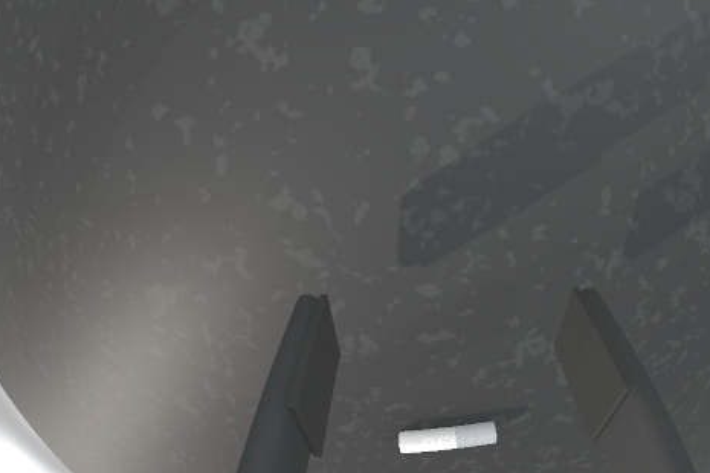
### How far in front of the end effector tip, along its axis, is the spot at (194, 443)?
0.4 inches.

### How far do the arm's fingertips sit from the spot at (129, 194)?
A: 2.2 inches B: 4.6 inches C: 20.6 inches D: 9.7 inches
B: 4.6 inches

### Would the gripper have to move left or right to meet the spot at (550, 341)?
A: right B: left
A: right

### is the spot at (194, 443) on the gripper's right side
A: Yes B: No
B: No

